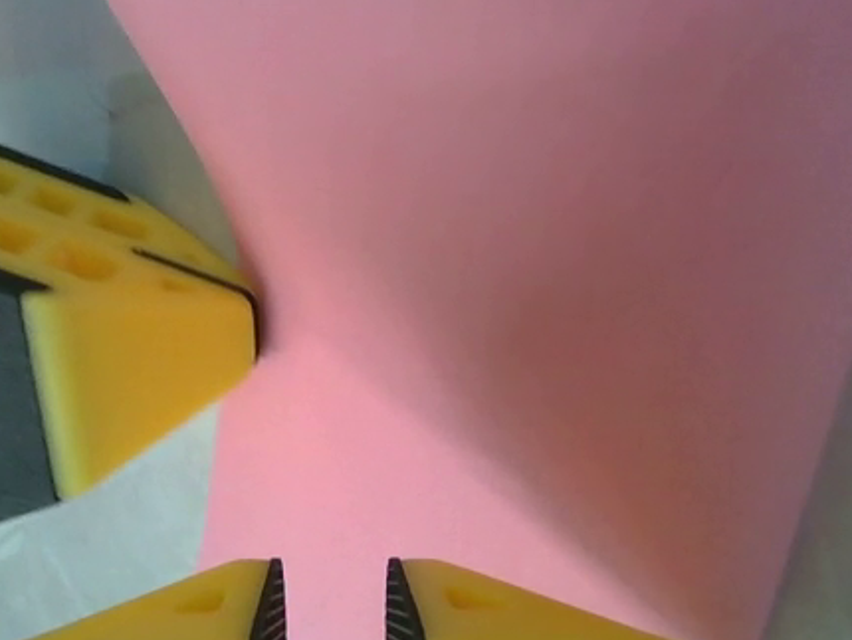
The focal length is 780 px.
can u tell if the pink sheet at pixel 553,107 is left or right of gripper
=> right
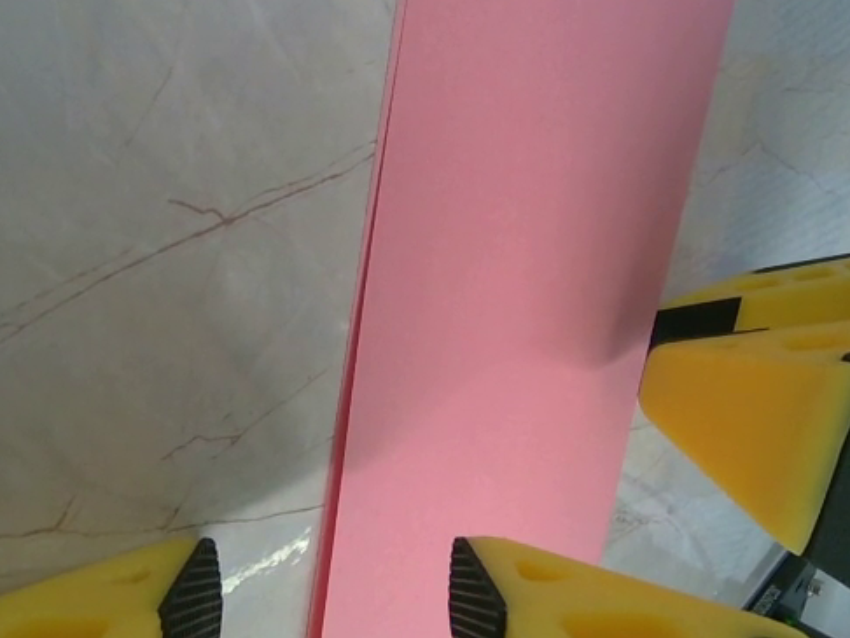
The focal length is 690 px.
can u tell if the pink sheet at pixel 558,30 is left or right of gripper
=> right
